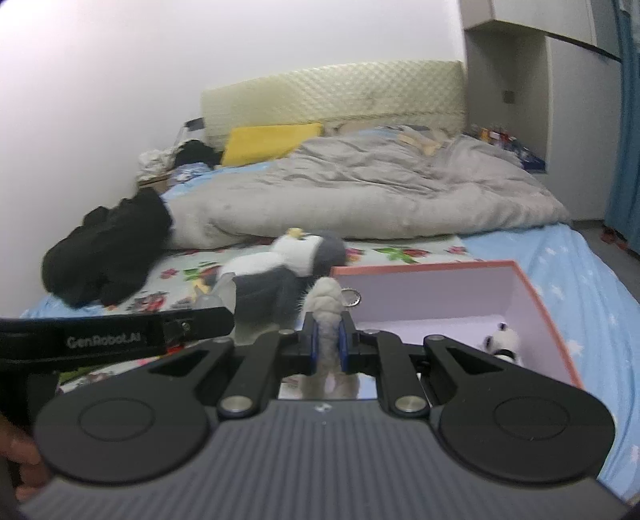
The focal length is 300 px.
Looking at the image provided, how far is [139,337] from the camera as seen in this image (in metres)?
0.099

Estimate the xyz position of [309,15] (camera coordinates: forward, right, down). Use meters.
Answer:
(1.583, -0.102, -1.621)

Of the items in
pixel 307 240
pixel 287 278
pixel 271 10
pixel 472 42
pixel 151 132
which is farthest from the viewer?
pixel 151 132

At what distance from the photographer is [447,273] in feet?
1.480

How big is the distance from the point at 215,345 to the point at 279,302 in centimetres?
43.3

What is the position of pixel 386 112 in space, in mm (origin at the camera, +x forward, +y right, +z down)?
(1783, 408, -907)

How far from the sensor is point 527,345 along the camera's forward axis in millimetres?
351

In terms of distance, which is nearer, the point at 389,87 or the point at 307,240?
the point at 307,240

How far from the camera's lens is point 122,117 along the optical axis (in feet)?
5.220

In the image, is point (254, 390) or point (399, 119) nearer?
point (254, 390)

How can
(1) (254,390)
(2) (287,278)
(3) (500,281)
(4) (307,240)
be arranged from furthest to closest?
(4) (307,240)
(2) (287,278)
(3) (500,281)
(1) (254,390)

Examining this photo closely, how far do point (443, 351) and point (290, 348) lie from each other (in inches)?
2.11

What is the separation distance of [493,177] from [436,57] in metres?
1.329

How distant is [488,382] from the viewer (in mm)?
64

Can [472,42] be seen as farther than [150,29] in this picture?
No

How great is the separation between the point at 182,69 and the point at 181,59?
93 millimetres

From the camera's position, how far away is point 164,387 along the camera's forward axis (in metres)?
0.062

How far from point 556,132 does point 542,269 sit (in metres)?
1.389

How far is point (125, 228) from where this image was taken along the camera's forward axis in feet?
2.272

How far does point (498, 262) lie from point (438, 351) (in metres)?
0.426

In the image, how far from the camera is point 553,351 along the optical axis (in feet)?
0.891

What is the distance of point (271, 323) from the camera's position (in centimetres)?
54.0

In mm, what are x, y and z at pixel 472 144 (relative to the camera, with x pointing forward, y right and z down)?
(1106, 634, -454)
